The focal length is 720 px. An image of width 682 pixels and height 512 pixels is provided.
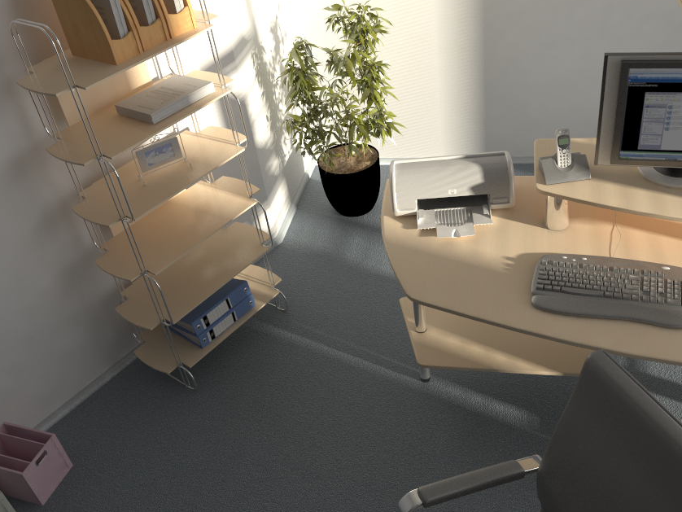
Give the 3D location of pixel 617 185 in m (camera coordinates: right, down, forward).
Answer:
(0.89, -0.23, 2.30)

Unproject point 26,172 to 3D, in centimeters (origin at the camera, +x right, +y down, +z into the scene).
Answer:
(-113, -30, 263)

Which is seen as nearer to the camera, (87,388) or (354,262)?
(87,388)

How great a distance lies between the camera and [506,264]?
231 centimetres

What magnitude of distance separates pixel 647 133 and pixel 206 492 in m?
1.95

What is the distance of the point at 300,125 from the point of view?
145 inches

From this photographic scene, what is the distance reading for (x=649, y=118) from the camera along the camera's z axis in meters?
2.17

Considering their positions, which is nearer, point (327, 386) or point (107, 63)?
point (107, 63)

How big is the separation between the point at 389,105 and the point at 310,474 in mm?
2243

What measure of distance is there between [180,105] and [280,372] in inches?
46.7

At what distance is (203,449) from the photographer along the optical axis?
111 inches

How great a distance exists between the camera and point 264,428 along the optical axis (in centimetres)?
286

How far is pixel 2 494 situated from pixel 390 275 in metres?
1.86

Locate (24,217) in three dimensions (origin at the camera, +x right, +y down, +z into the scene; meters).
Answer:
(-1.16, -0.14, 2.67)

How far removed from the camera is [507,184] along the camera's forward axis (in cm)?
249

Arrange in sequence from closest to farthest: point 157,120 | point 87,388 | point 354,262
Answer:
point 157,120 → point 87,388 → point 354,262

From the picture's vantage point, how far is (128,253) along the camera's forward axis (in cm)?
282

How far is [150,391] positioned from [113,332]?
0.31 metres

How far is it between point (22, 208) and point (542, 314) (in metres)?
1.87

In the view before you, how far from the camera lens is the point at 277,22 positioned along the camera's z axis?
378 centimetres

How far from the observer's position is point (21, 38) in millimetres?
2466

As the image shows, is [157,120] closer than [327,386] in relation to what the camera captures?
Yes

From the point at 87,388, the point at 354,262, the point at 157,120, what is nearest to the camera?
the point at 157,120
